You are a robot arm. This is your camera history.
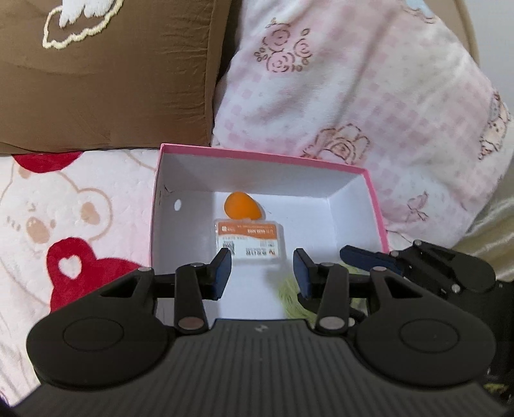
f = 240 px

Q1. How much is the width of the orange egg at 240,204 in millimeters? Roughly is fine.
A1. 50 millimeters

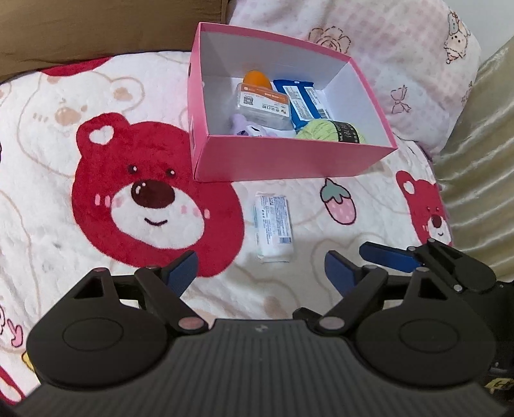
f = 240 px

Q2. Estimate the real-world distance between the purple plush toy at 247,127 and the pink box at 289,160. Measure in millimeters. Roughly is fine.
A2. 80 millimeters

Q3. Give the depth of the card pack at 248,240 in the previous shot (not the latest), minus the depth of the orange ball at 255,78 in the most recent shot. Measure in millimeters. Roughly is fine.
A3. -51 millimeters

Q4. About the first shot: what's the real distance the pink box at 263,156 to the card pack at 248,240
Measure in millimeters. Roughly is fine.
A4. 111 millimeters

